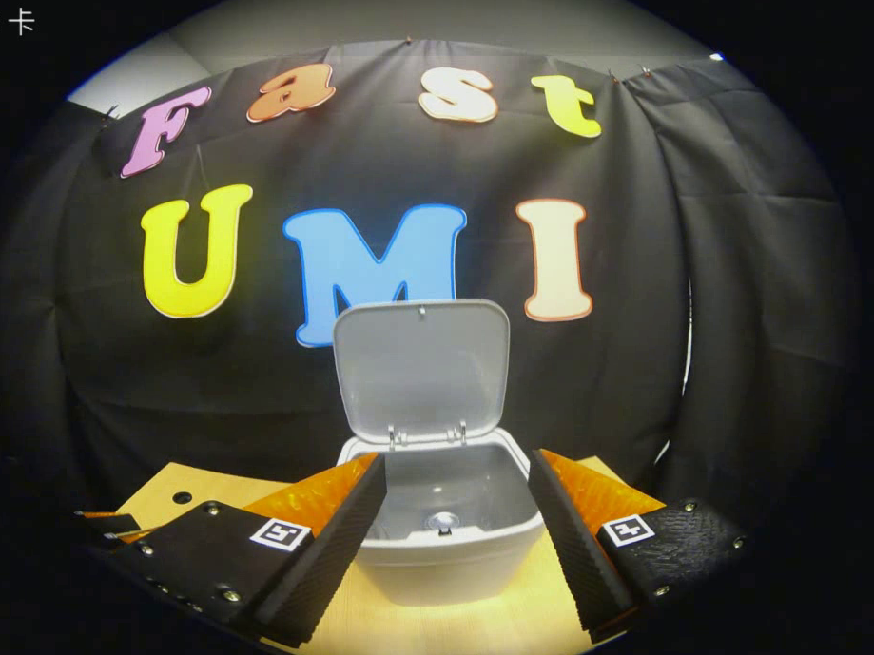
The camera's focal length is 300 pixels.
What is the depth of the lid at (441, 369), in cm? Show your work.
True size: about 19.4 cm
Endpoints: (338, 374), (507, 367)
Size in pixels = sqrt((507 - 338)^2 + (374 - 367)^2) = 169 px
Depth = focal length * true size / size in pixels = 300 * 19.4 / 169 = 34.4 cm
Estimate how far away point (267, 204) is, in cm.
46.5
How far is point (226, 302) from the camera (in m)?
0.469
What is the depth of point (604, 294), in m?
0.671
